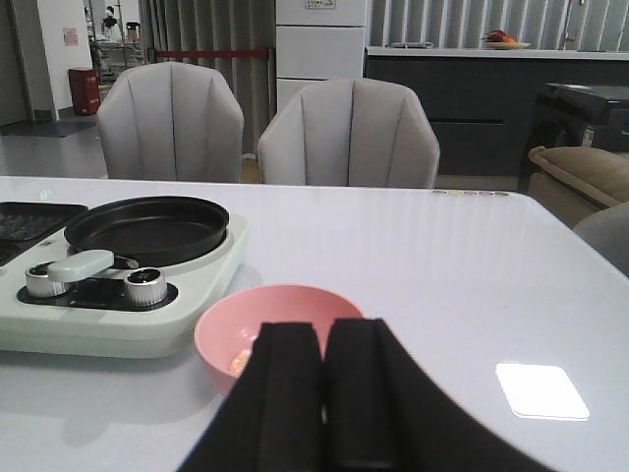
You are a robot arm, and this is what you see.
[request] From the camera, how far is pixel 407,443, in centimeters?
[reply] Roughly 7.3 cm.
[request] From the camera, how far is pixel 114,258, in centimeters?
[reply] Roughly 44.6 cm.
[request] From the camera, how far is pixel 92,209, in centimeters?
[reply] Roughly 54.3 cm.
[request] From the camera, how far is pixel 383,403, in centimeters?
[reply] Roughly 8.5 cm.
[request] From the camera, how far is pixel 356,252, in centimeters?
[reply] Roughly 64.3 cm.
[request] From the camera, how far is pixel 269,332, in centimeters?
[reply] Roughly 10.7 cm.
